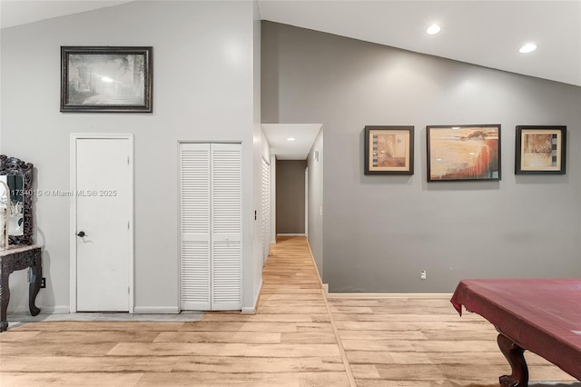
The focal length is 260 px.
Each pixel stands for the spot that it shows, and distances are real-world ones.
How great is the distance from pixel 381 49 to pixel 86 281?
4.54 meters

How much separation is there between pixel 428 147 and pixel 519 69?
4.90ft

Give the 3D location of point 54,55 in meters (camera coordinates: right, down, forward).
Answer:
(-2.64, -1.53, 2.85)

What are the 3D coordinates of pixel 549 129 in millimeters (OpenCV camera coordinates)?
(3401, -840, 3352)

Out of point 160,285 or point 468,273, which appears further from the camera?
point 468,273

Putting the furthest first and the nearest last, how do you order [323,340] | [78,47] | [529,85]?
[529,85] → [78,47] → [323,340]

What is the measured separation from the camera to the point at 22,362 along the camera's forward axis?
6.78 feet

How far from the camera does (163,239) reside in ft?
9.37

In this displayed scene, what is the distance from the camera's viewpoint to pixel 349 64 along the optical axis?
11.1 ft

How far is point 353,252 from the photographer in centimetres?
341

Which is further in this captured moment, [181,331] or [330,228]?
[330,228]

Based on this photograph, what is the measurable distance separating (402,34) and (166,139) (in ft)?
10.0

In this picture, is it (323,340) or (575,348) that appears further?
(323,340)

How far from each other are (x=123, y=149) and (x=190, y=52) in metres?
1.32

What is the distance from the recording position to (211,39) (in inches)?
112

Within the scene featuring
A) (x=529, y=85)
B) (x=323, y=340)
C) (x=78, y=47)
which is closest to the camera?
(x=323, y=340)

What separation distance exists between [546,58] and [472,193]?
5.72ft

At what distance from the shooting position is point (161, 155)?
2.86 meters

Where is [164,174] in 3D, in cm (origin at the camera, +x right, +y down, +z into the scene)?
(-141, -21, 286)

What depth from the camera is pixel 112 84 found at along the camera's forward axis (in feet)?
9.33

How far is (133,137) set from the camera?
112 inches

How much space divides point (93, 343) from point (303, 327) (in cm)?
193

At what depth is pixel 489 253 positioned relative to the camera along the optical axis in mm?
3387
